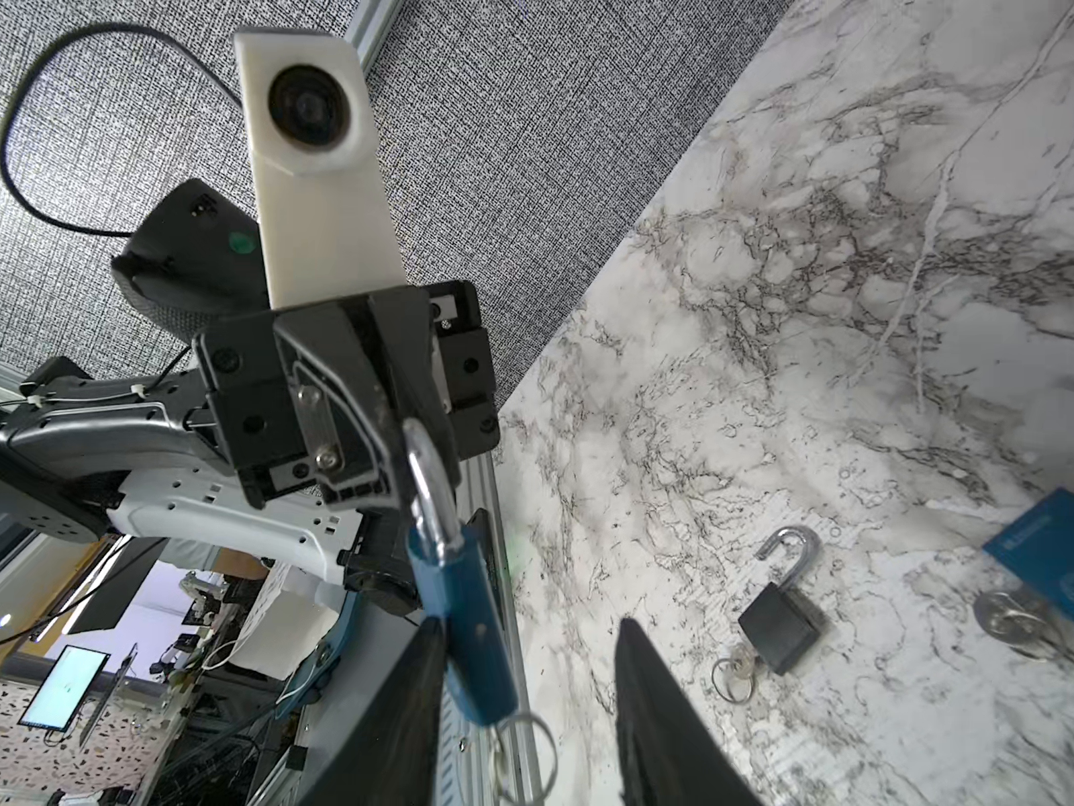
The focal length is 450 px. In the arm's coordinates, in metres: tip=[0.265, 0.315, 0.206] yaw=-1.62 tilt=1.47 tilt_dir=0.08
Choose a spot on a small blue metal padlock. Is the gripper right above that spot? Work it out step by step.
Small blue metal padlock: pixel (464, 613)
Spot straight below the gripper: (527, 644)
Offset right in the image ≈ -0.003 m
Offset up in the image ≈ 0.003 m
Image right, in the arm's axes = (cos(yaw), sin(yaw)) = (cos(-1.62), sin(-1.62)) = (-0.049, -0.999)
Image up, in the arm's axes = (-sin(yaw), cos(yaw)) = (0.999, -0.049)
Move = offset right × image right + offset up × image up = -0.003 × (-0.049, -0.999) + 0.003 × (0.999, -0.049) = (0.003, 0.003) m
Goal = tip + move = (0.265, 0.315) + (0.003, 0.003) = (0.268, 0.318) m
Distance to move = √(0.003² + 0.003²) = 0.004 m
Lined up (within 0.02 m)? 0.004 < 0.02, so yes
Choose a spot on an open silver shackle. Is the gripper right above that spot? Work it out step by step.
Open silver shackle: pixel (811, 545)
Spot straight below the gripper: (527, 644)
Offset right in the image ≈ 0.009 m
Offset up in the image ≈ 0.101 m
Image right, in the arm's axes = (cos(yaw), sin(yaw)) = (cos(-1.62), sin(-1.62)) = (-0.049, -0.999)
Image up, in the arm's axes = (-sin(yaw), cos(yaw)) = (0.999, -0.049)
Move = offset right × image right + offset up × image up = 0.009 × (-0.049, -0.999) + 0.101 × (0.999, -0.049) = (0.100, -0.014) m
Goal = tip + move = (0.265, 0.315) + (0.100, -0.014) = (0.365, 0.301) m
Distance to move = √(0.100² + (-0.014)²) = 0.101 m
Lined up (within 0.02 m)? 0.101 ≥ 0.02, so no
